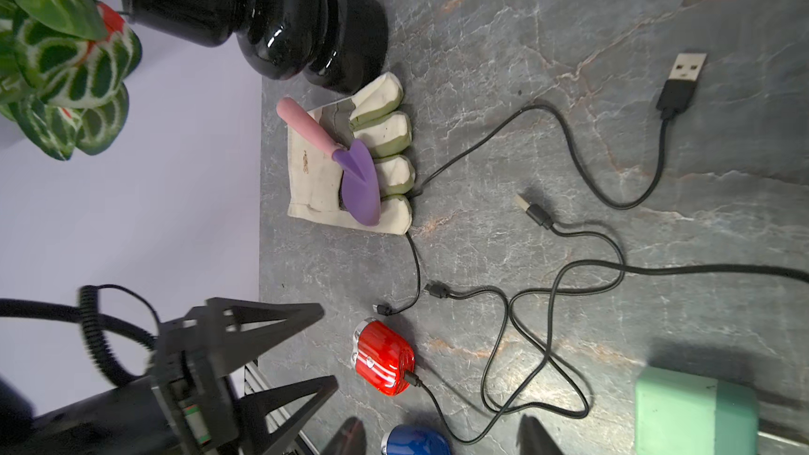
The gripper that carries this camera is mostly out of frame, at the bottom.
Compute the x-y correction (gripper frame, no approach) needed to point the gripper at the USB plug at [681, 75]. right: 0.124 m, up: 0.094 m
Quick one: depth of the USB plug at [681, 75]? 0.162 m
